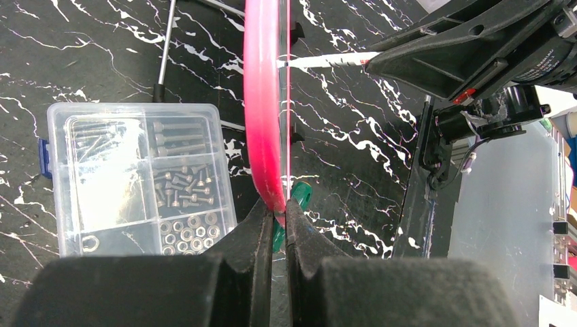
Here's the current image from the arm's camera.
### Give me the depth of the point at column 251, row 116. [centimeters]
8.7 centimeters.

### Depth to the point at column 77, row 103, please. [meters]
0.223 meters.

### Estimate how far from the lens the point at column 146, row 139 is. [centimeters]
24.5 centimeters.

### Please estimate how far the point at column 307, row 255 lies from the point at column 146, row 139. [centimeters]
21.5 centimeters.

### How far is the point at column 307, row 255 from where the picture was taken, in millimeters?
73 millimeters.

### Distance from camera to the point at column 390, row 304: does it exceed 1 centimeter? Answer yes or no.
Yes.

